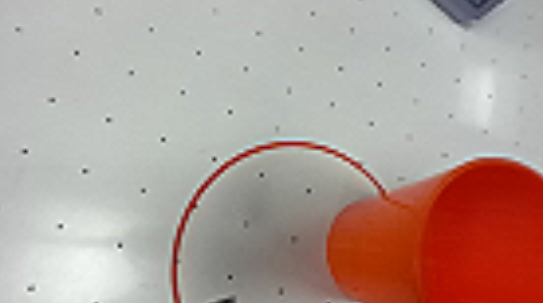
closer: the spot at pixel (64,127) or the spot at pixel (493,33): spot at pixel (64,127)
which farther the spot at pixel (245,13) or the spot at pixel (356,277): spot at pixel (245,13)
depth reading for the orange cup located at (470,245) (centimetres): 16.5
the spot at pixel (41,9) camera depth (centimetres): 17.9
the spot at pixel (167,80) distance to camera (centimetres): 18.6
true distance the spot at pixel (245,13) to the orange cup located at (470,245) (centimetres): 16.9
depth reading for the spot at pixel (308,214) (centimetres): 18.7
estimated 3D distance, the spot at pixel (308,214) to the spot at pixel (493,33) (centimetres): 19.0
